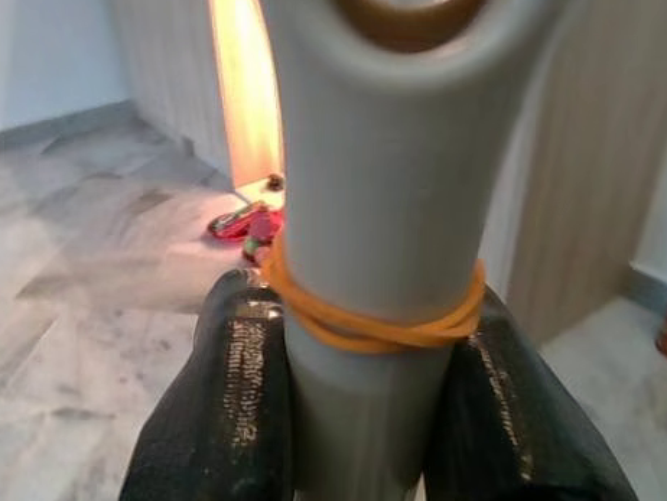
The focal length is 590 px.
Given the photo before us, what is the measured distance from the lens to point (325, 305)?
6.1 centimetres

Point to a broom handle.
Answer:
(384, 127)

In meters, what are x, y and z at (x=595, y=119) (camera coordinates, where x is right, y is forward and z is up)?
(0.412, 0.945, 0.207)

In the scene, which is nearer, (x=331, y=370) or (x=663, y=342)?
(x=331, y=370)

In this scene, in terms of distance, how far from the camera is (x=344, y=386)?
6.6cm

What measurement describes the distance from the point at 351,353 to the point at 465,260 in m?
0.016

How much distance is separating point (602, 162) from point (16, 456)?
1.128 m

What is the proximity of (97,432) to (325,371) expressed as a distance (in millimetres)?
1100

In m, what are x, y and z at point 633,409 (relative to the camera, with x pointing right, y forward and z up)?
(0.535, 1.068, -0.285)

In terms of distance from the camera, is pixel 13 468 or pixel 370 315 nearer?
pixel 370 315

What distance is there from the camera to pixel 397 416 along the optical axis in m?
0.069

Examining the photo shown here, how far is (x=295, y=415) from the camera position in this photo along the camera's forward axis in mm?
72

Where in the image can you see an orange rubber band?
(370,324)

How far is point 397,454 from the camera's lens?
0.075m

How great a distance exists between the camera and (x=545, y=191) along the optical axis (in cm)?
94.9

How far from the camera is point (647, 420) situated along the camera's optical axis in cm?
104.5

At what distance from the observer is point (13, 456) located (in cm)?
98.8

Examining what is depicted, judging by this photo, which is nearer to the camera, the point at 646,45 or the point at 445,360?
the point at 445,360
